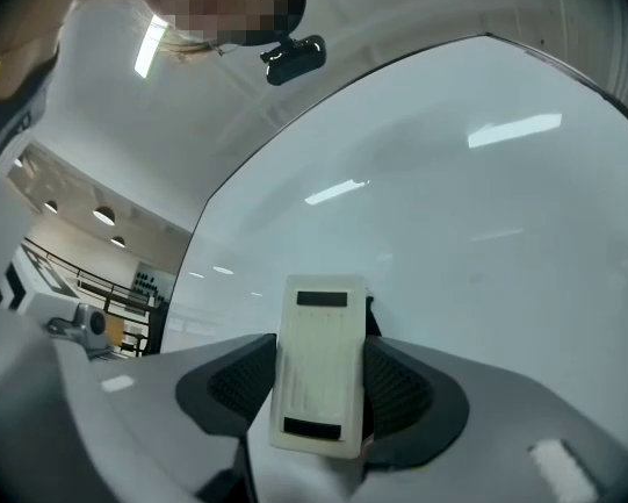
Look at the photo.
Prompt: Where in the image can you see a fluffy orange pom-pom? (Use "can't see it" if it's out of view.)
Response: can't see it

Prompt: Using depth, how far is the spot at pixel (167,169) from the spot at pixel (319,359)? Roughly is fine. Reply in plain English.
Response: Estimated: 338 cm.

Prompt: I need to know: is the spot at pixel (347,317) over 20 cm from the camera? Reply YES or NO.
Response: NO.

